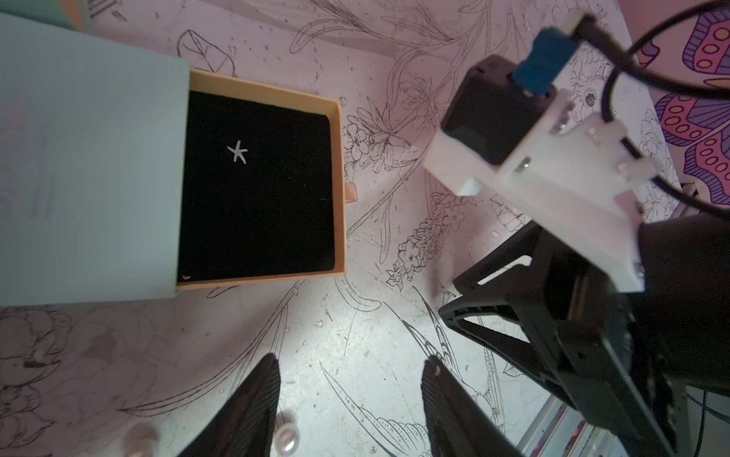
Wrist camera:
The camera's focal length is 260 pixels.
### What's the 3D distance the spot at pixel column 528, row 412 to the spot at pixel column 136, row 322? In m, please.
about 0.293 meters

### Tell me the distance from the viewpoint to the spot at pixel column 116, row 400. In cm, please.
about 11.7 centimeters

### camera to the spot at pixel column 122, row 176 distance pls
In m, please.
about 0.096 meters

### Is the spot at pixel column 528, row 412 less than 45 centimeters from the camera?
yes

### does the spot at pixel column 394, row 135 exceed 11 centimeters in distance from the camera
yes

